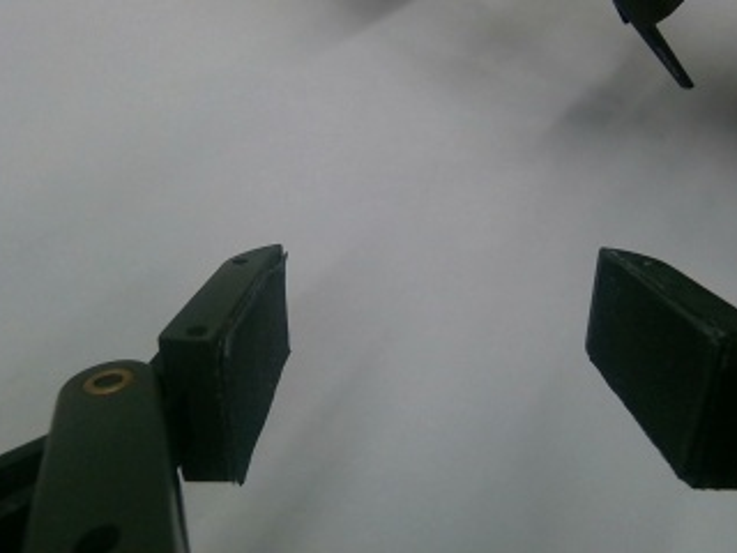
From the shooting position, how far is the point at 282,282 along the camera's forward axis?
0.10 m

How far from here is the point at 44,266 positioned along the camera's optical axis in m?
0.17

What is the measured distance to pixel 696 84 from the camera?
1.012ft

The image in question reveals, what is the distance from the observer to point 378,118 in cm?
23.4

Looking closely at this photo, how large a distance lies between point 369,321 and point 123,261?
0.09 m

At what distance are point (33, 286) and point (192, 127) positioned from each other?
86mm

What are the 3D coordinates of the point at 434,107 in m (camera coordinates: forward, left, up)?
(0.245, -0.033, 0.084)

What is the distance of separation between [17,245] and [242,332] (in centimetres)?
13.2

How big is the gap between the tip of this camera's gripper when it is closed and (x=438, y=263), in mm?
91

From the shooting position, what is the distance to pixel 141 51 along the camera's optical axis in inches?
8.74

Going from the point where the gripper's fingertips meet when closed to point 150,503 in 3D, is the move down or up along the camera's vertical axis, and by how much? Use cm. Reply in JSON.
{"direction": "down", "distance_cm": 1.7}

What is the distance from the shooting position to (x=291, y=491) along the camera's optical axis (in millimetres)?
150

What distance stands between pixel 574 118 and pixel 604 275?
20.0cm

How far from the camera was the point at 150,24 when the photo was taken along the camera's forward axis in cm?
23.2

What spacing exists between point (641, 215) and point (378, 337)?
0.15 m

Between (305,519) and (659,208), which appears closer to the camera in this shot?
(305,519)

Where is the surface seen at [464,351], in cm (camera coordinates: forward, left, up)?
(18.5, -3.6, -2.8)

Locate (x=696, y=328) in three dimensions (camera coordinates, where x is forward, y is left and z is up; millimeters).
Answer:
(72, -49, -8)

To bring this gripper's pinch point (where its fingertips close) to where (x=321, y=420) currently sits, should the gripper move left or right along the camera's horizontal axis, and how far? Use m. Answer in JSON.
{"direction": "left", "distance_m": 0.030}

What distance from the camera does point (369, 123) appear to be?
0.757 feet

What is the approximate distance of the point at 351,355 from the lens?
17.5 centimetres

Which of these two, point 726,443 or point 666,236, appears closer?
point 726,443

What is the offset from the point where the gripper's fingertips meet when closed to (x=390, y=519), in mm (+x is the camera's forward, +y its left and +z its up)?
(41, 8, -68)

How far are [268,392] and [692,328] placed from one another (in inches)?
2.82

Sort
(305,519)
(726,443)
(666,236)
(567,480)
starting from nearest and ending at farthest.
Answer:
(726,443) → (305,519) → (567,480) → (666,236)

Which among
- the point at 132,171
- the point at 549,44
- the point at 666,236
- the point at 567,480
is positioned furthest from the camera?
the point at 549,44
